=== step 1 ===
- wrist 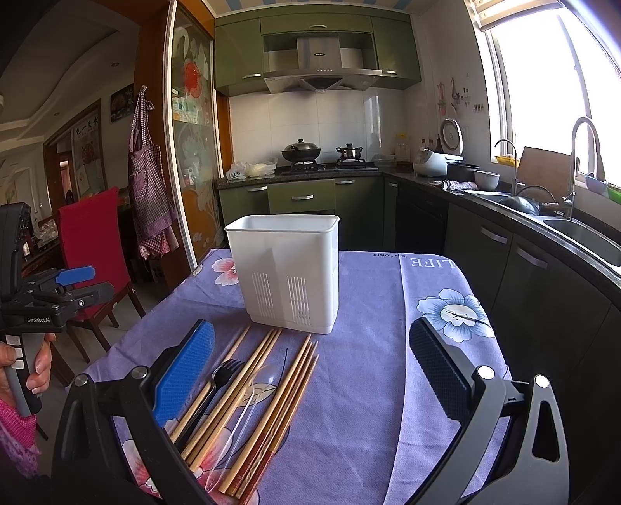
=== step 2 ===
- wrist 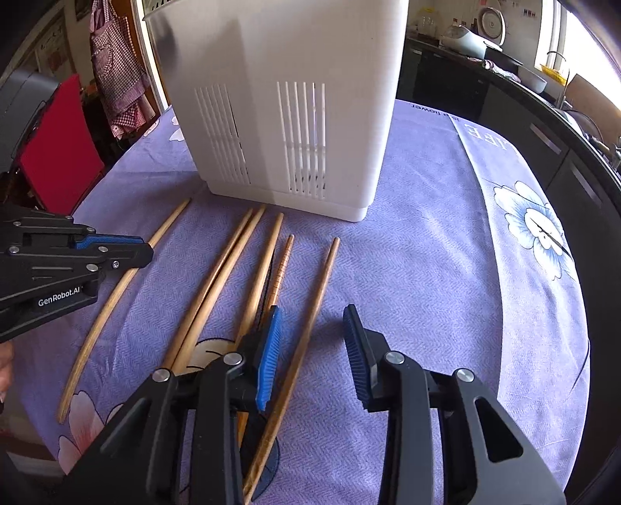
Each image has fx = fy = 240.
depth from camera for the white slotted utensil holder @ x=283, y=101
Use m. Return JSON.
{"value_m": 0.098}
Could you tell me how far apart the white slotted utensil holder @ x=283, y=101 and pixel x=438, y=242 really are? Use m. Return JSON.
{"value_m": 0.134}
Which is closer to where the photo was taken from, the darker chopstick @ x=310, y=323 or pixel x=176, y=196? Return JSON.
{"value": "darker chopstick @ x=310, y=323"}
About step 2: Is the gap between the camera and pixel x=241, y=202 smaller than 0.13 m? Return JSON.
{"value": false}
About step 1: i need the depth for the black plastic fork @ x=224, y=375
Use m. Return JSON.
{"value_m": 0.261}
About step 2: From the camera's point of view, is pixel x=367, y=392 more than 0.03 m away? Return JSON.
{"value": true}
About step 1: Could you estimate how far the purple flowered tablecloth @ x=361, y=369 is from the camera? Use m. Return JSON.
{"value_m": 0.264}
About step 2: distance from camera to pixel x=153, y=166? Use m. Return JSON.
{"value_m": 0.224}
